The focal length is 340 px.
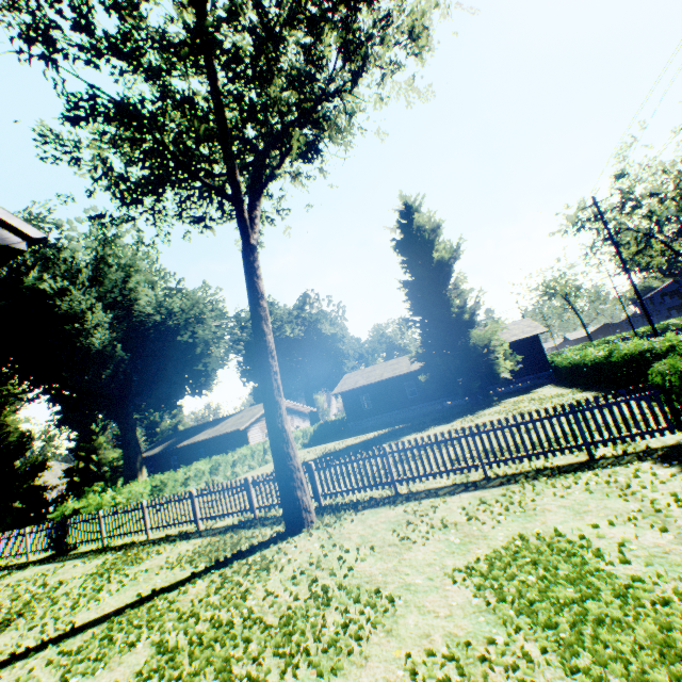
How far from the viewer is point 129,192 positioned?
342 inches

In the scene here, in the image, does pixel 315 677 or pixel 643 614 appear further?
pixel 315 677

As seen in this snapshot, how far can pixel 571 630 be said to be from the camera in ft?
11.3

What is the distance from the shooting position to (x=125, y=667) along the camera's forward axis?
4977 millimetres

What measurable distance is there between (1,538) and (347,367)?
4562 centimetres

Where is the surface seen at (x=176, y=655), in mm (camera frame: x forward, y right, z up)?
(4852, -2342, -4480)

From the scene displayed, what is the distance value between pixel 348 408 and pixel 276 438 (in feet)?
92.5

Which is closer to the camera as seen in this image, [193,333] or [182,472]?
[182,472]

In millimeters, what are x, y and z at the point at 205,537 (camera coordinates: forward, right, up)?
(10906, -4345, -6288)

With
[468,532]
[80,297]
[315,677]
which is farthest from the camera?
[80,297]

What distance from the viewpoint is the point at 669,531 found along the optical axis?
462cm

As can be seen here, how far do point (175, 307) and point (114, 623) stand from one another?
81.9 ft

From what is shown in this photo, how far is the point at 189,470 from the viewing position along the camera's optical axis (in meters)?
20.9

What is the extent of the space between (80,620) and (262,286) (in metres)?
8.81

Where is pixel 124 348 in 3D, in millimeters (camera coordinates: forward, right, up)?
(31312, -19913, -734)

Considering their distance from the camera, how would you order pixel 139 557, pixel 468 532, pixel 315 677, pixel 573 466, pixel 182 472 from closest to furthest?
pixel 315 677
pixel 468 532
pixel 573 466
pixel 139 557
pixel 182 472

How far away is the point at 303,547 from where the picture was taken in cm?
775

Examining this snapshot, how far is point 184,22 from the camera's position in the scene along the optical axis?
1080 centimetres

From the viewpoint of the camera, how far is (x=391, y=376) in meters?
34.3

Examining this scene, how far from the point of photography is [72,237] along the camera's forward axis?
29531mm

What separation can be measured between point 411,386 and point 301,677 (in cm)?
4201

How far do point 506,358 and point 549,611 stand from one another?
2652cm

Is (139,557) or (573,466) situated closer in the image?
(573,466)
